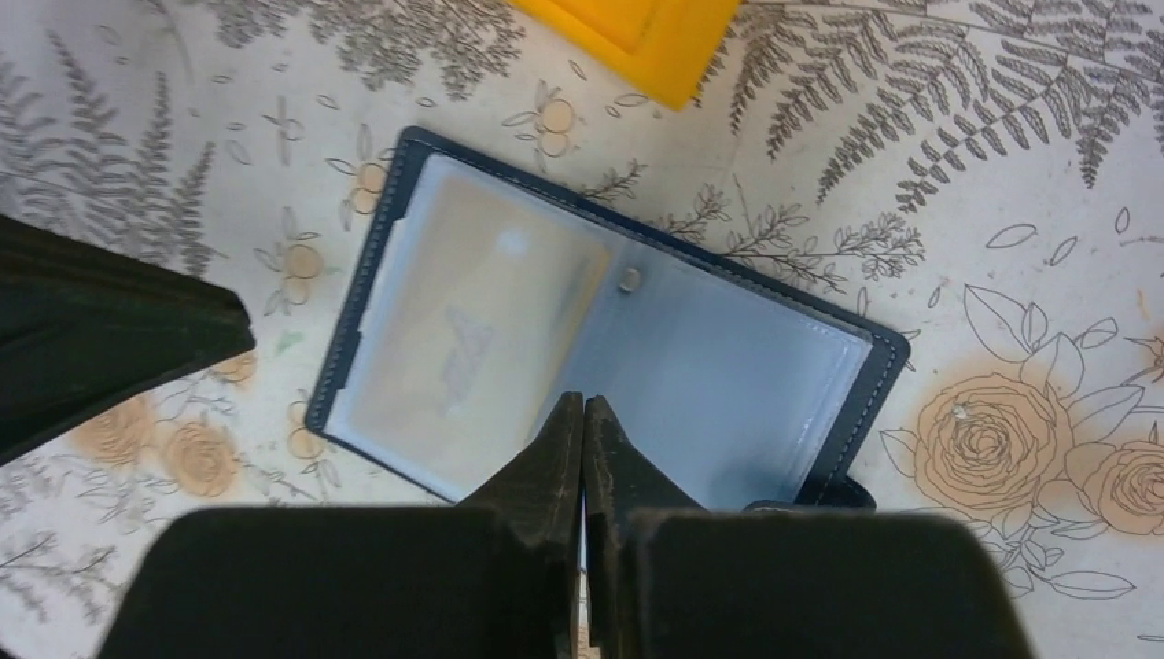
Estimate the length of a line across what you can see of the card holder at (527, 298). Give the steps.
True span ~ 15.6 cm
Edge pixels: (354, 278), (829, 484)
Span in the image = sqrt((829 - 354)**2 + (484 - 278)**2) = 518 px
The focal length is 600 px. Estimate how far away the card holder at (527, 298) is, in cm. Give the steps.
Distance = focal length * true span / span in the image = 600 * 15.6 / 518 = 18.1 cm
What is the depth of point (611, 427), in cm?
11.7
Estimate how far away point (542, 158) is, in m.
0.18
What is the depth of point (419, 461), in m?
0.19
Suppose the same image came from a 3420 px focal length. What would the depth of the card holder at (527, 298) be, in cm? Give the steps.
Distance = focal length * true span / span in the image = 3420 * 15.6 / 518 = 103.0 cm
